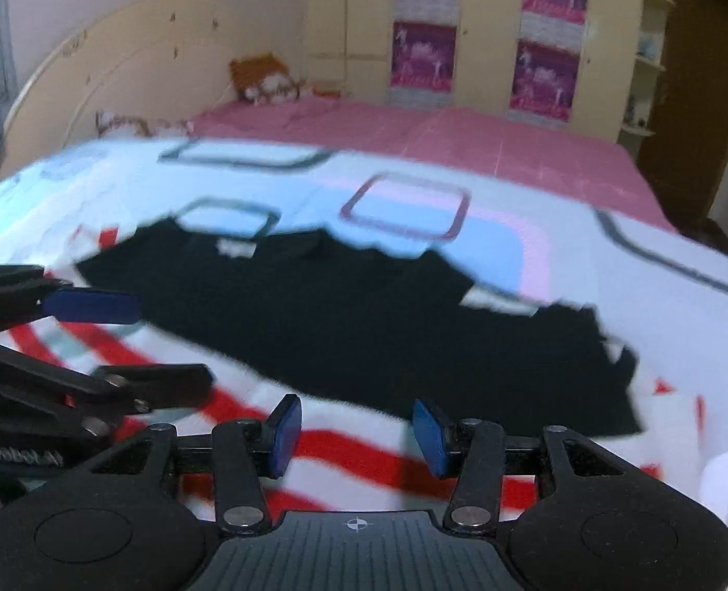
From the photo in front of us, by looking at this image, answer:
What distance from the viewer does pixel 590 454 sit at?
73 mm

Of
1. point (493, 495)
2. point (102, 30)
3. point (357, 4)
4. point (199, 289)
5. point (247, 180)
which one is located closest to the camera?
point (493, 495)

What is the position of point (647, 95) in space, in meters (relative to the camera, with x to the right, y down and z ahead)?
(1.953, -1.409, 1.871)

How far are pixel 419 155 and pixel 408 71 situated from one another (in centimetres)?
138.0

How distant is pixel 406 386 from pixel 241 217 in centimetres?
22.7

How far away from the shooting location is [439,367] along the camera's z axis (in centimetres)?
19.5

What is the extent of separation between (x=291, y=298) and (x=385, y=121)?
1.52 meters

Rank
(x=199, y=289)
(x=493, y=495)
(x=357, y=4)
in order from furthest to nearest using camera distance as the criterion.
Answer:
1. (x=357, y=4)
2. (x=199, y=289)
3. (x=493, y=495)

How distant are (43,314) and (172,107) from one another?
1539 millimetres

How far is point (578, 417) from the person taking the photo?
160mm

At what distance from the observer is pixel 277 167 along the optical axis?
0.42 m

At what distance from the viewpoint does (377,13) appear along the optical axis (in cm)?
191.2

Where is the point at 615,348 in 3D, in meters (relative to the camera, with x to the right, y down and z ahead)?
(0.158, 0.032, 0.206)

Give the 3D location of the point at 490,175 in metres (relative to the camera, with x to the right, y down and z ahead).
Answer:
(0.358, -0.342, 1.024)

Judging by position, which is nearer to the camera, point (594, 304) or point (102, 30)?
point (594, 304)

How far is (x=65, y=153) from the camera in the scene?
547 mm

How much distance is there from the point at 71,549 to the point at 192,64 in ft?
5.87

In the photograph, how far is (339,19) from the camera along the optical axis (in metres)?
1.99

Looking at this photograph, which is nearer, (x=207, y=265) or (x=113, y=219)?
(x=207, y=265)

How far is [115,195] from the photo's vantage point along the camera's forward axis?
1.257 ft

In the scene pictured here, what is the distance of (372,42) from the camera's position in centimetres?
204.2

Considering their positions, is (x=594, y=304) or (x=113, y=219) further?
(x=113, y=219)

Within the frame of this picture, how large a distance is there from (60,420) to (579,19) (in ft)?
8.37
